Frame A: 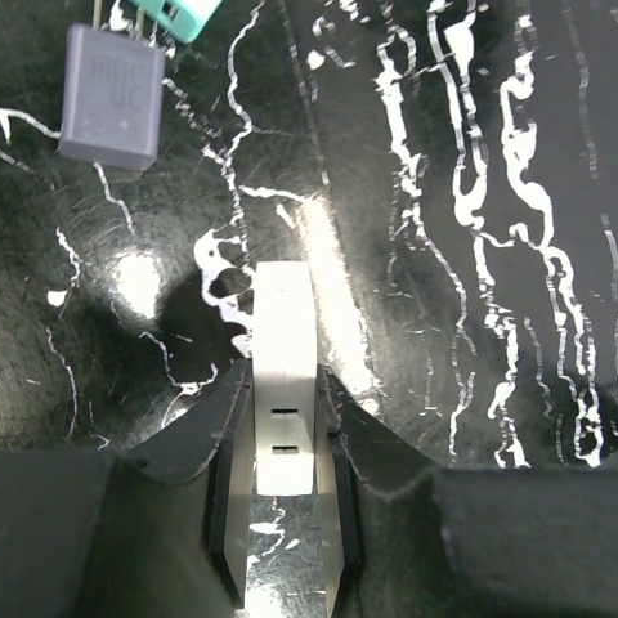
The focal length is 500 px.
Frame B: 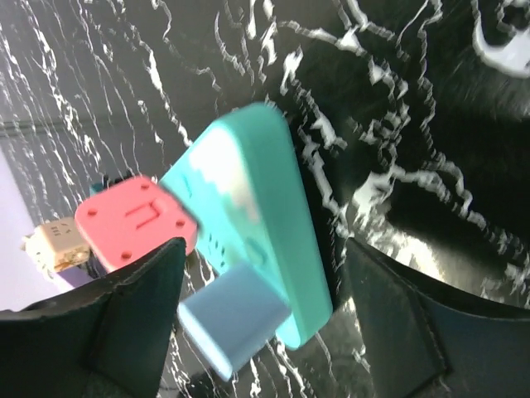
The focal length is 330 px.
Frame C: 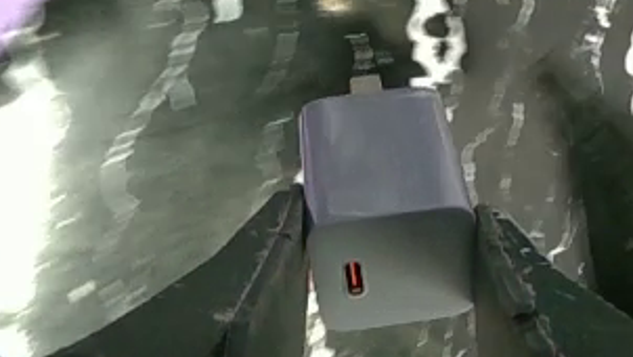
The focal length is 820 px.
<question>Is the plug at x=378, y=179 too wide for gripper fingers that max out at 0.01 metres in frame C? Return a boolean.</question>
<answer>True</answer>
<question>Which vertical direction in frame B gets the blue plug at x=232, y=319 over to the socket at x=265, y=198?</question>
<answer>Up</answer>
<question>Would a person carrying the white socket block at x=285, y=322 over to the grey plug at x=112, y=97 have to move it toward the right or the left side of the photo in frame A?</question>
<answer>Left</answer>
